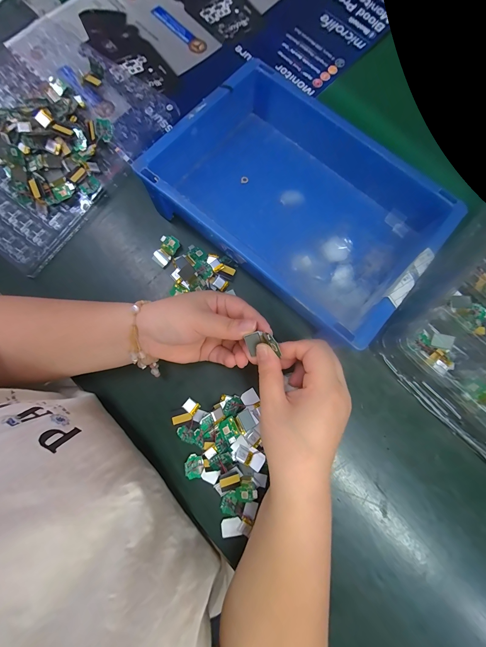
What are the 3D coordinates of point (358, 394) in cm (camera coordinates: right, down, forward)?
(13.4, 8.4, 31.1)

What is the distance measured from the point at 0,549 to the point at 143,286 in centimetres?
25.7

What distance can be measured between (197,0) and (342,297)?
21.02 inches

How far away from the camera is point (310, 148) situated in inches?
13.89

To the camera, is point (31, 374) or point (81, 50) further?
point (81, 50)

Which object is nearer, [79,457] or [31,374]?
[79,457]

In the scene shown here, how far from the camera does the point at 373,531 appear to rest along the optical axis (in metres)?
0.291

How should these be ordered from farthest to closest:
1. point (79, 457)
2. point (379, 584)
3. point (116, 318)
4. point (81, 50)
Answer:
point (81, 50) → point (379, 584) → point (116, 318) → point (79, 457)

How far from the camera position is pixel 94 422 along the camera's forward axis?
23.8cm

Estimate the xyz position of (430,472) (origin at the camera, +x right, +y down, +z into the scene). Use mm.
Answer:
(211, 168, 299)

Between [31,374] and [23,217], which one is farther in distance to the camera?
[23,217]

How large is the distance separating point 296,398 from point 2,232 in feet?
1.363

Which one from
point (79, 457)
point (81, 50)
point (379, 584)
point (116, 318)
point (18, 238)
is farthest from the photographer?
point (81, 50)

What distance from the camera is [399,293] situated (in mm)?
264

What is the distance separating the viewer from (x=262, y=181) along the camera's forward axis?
1.135 ft

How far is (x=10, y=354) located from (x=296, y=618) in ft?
1.084

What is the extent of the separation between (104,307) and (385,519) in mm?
376

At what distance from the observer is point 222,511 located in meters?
0.291

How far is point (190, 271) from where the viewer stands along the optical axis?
1.023 ft

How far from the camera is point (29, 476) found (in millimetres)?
164

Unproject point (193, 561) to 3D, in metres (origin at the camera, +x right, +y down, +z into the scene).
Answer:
(-0.042, 0.206, 0.230)

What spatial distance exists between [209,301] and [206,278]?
0.068 meters

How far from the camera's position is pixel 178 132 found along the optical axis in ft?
0.962
